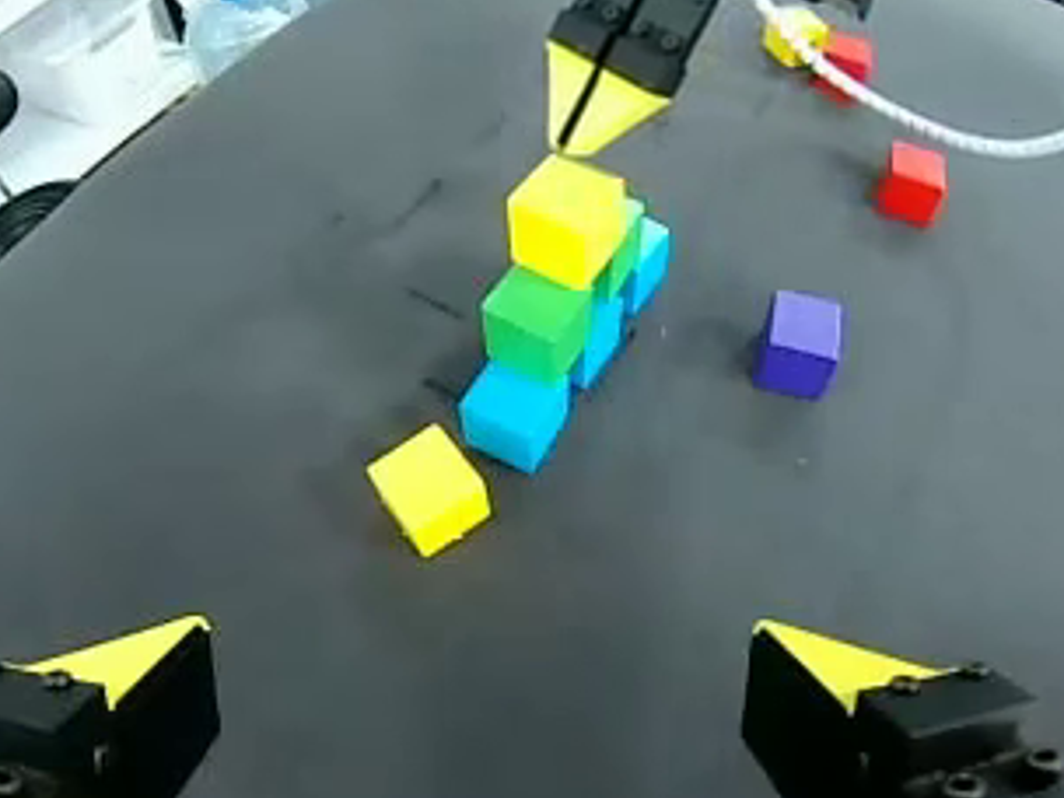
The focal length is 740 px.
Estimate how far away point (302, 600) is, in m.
0.26
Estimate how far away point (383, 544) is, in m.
0.27
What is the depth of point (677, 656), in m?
0.23
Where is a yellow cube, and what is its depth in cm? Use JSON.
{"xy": [428, 495], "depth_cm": 24.8}
